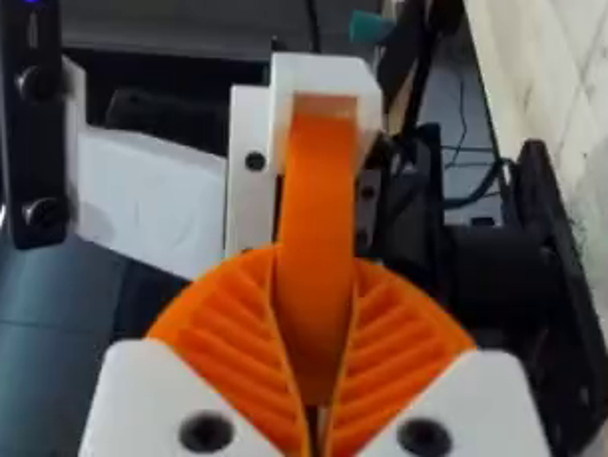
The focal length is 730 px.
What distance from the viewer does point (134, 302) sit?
10.960 ft

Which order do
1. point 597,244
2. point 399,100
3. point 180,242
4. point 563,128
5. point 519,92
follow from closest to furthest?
point 180,242 → point 597,244 → point 563,128 → point 519,92 → point 399,100

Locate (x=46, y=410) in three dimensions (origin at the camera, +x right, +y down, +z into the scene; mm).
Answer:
(-1147, 811, 3235)

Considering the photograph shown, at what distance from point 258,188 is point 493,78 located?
33.8 centimetres

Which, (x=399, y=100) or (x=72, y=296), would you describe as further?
(x=72, y=296)

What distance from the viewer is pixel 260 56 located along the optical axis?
2374 millimetres

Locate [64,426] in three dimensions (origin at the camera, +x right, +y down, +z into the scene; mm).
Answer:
(-1058, 875, 3208)

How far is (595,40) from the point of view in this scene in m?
0.391

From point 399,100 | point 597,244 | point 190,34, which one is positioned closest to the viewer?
point 597,244

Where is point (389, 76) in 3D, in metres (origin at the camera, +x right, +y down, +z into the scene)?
(0.161, -0.285, 1.375)

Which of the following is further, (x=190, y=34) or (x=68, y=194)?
(x=190, y=34)

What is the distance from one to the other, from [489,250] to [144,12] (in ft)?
6.917

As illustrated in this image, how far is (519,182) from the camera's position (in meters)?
0.462

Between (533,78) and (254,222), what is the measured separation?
27.5 cm

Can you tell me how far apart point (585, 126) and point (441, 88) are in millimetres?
1450

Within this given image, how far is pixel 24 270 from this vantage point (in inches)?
137.84

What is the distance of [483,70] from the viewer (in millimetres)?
581

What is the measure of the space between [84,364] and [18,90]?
3217 mm

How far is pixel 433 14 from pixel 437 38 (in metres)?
0.052

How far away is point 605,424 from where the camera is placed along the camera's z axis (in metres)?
0.356

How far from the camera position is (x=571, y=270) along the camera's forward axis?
38.6 centimetres

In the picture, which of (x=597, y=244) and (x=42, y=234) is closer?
(x=42, y=234)

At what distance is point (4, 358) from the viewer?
10.903ft
